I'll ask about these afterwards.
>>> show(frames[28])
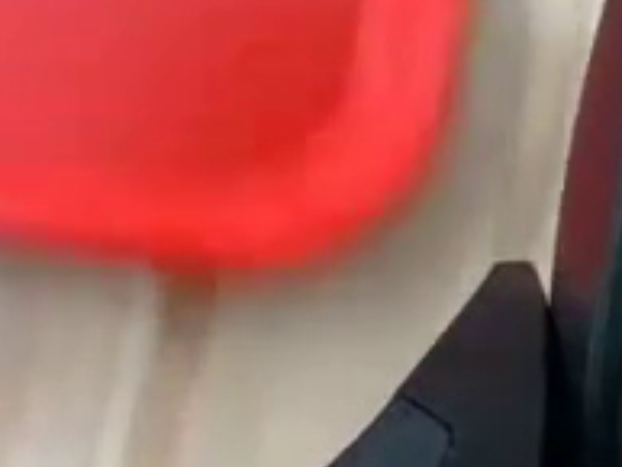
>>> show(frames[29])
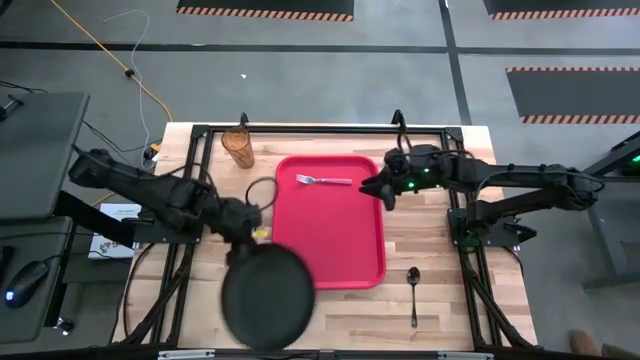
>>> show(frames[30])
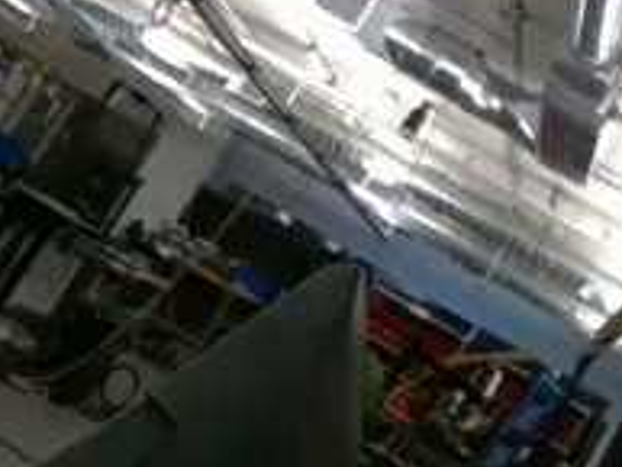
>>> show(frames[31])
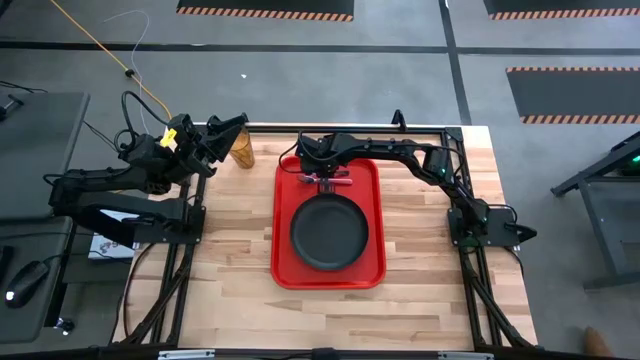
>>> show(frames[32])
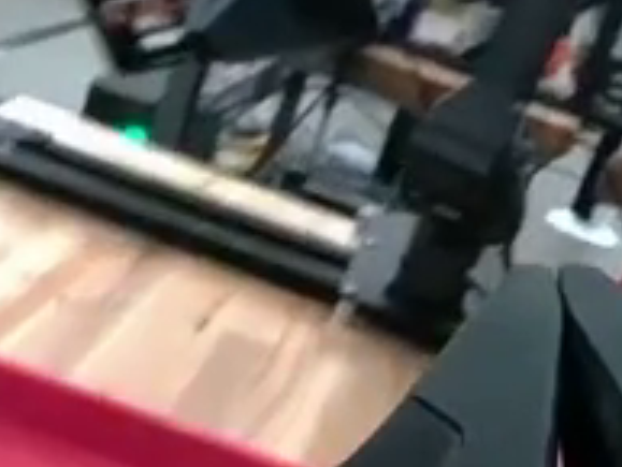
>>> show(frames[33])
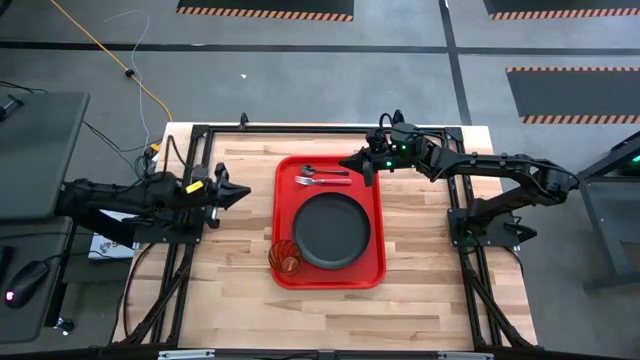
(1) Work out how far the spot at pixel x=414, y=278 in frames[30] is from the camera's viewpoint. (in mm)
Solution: The range from the camera to the spot at pixel x=414, y=278 in frames[30] is 5611 mm.
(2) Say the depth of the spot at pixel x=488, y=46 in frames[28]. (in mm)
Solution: By my estimate, the spot at pixel x=488, y=46 in frames[28] is 333 mm from the camera.
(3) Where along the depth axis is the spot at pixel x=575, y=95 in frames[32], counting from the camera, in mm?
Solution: The distance between the lens and the spot at pixel x=575, y=95 in frames[32] is 1987 mm.
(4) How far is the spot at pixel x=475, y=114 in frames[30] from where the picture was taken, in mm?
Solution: The estimated depth of the spot at pixel x=475, y=114 in frames[30] from the camera is 5581 mm.
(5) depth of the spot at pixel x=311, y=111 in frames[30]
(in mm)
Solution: The camera's distance to the spot at pixel x=311, y=111 in frames[30] comes out to 5749 mm.
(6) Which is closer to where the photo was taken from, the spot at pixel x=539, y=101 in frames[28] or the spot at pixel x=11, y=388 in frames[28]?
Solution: In the comparison between the spot at pixel x=539, y=101 in frames[28] and the spot at pixel x=11, y=388 in frames[28], the closer to the camera is the spot at pixel x=11, y=388 in frames[28].
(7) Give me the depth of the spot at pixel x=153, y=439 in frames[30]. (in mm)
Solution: The spot at pixel x=153, y=439 in frames[30] has a depth from the camera of 72 mm.
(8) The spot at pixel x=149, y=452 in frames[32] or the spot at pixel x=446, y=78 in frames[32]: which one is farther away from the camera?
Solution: Between the spot at pixel x=149, y=452 in frames[32] and the spot at pixel x=446, y=78 in frames[32], the one lying at greater depth is the spot at pixel x=446, y=78 in frames[32].
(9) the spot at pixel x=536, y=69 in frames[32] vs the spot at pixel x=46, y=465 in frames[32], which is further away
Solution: Between the spot at pixel x=536, y=69 in frames[32] and the spot at pixel x=46, y=465 in frames[32], the greater distance from the camera belongs to the spot at pixel x=536, y=69 in frames[32].
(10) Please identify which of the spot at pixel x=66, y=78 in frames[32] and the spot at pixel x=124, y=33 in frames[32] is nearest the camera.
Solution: Depth-wise, of the spot at pixel x=66, y=78 in frames[32] and the spot at pixel x=124, y=33 in frames[32], the nearer is the spot at pixel x=124, y=33 in frames[32].
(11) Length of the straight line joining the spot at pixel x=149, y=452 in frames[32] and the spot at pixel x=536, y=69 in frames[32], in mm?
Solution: The direct distance between the spot at pixel x=149, y=452 in frames[32] and the spot at pixel x=536, y=69 in frames[32] works out to 377 mm.
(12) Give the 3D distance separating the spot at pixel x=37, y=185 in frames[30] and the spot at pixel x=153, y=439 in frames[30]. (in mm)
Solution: As the crow flies, the spot at pixel x=37, y=185 in frames[30] to the spot at pixel x=153, y=439 in frames[30] is 5866 mm.
